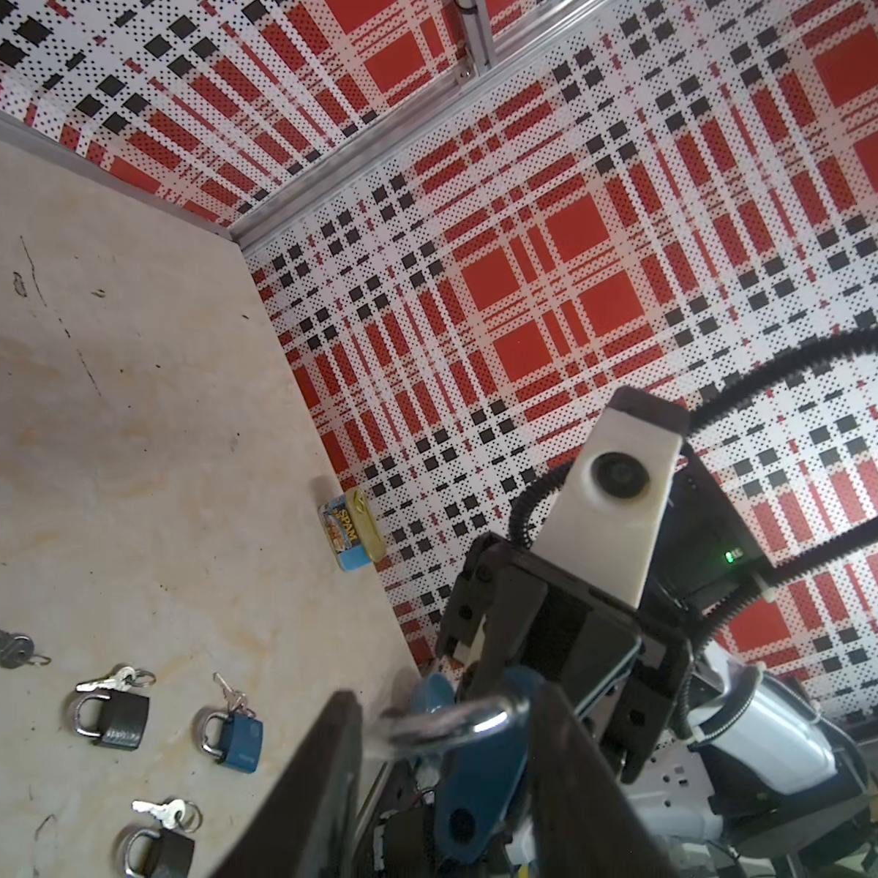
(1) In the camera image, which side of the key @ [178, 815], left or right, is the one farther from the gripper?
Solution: left
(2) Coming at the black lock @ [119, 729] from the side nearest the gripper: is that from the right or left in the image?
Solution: right
